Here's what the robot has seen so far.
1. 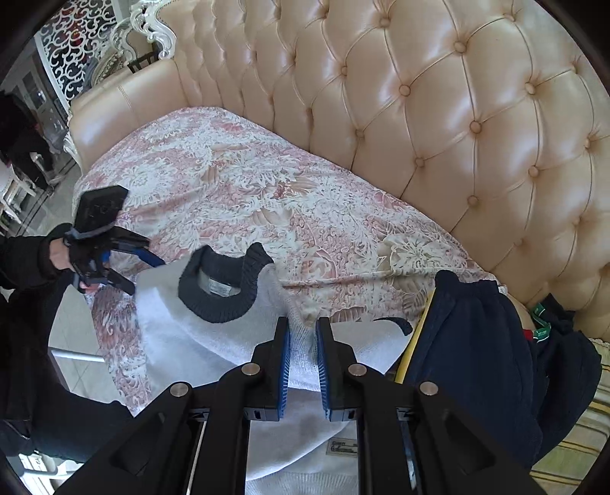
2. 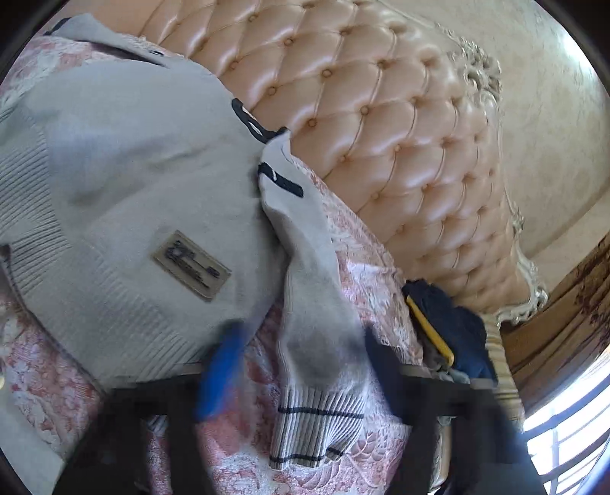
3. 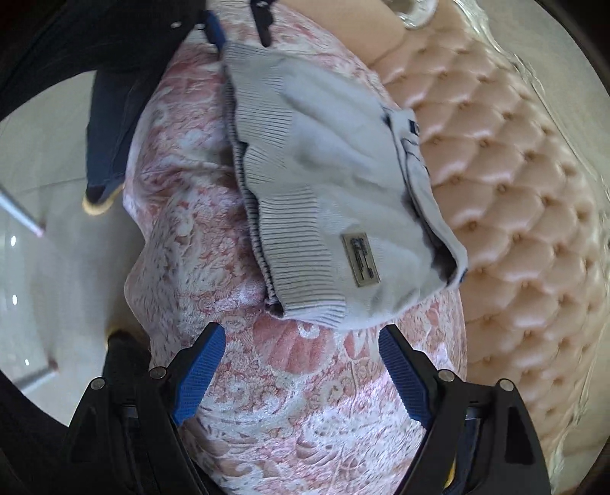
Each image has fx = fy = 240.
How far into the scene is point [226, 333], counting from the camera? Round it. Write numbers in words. eleven centimetres
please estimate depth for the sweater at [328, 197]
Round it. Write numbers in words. sixteen centimetres
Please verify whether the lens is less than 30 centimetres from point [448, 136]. no
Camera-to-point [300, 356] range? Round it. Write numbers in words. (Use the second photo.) eleven centimetres
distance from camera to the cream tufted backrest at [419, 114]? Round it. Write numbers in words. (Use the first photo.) thirty-two centimetres
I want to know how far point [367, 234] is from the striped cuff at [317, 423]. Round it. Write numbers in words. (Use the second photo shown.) forty-six centimetres
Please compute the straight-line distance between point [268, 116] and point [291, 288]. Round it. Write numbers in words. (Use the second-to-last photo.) fifty-four centimetres
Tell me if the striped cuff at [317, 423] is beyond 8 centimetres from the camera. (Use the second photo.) yes
